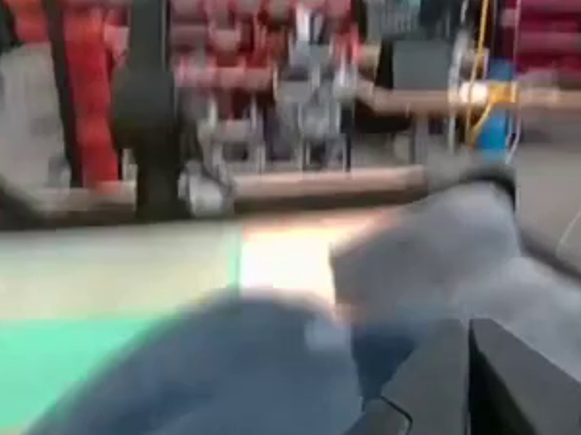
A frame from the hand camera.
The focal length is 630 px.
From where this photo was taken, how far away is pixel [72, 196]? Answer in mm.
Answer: I'd say 795 millimetres.
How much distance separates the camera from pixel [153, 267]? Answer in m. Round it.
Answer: Maybe 0.63 metres.
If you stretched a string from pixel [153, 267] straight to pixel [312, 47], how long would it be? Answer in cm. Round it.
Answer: They're about 171 centimetres apart.
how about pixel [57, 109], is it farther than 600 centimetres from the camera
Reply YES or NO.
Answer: NO
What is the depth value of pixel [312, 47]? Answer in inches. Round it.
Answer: 87 inches.
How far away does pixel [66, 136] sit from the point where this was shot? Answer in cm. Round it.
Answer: Roughly 253 centimetres.
